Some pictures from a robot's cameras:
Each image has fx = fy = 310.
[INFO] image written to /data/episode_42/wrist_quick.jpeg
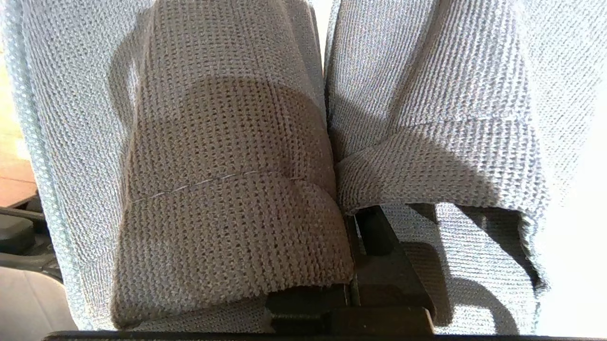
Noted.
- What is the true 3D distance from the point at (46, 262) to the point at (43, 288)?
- Roughly 0.8 inches.
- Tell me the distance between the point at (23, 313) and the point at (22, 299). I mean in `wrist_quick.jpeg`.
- Roughly 0.6 inches.
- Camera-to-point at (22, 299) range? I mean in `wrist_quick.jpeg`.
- Roughly 9.5 inches.
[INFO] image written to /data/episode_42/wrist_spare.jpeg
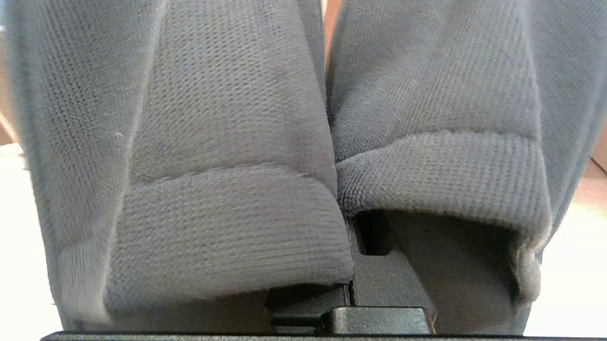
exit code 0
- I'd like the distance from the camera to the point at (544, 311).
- Roughly 30.3 inches.
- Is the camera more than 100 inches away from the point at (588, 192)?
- No.
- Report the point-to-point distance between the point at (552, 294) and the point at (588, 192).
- Roughly 19.1 inches.
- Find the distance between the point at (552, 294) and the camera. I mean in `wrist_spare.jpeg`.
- Roughly 31.8 inches.
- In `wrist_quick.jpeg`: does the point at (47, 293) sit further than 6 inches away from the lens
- Yes.
